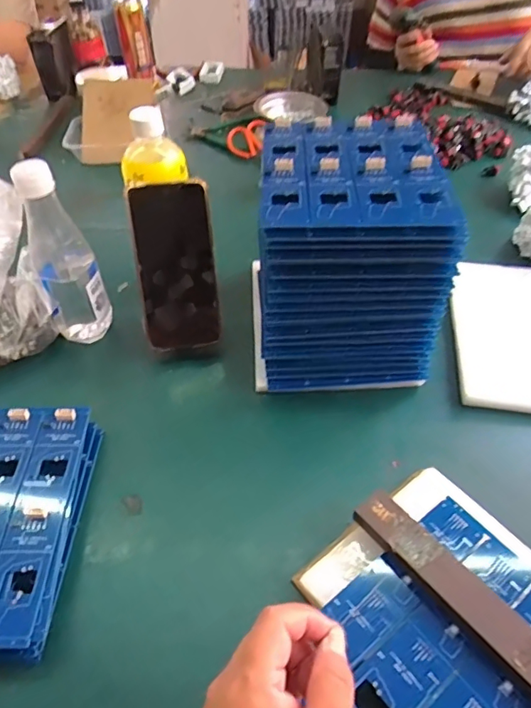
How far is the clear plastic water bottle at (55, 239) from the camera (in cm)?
50.5
